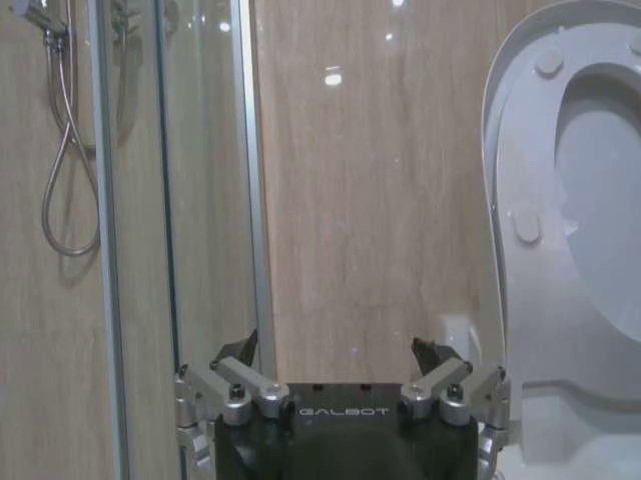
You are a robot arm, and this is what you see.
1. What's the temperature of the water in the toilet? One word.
Unknown
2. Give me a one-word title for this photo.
Bathroom
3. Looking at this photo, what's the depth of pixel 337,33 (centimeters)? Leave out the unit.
75.1
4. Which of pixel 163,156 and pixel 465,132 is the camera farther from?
pixel 465,132
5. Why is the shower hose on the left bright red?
It isn't red, the hose is silver metal.
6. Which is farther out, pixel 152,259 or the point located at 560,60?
point located at 560,60
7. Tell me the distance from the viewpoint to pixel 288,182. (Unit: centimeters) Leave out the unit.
73.3
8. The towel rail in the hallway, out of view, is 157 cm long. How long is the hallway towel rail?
157 cm
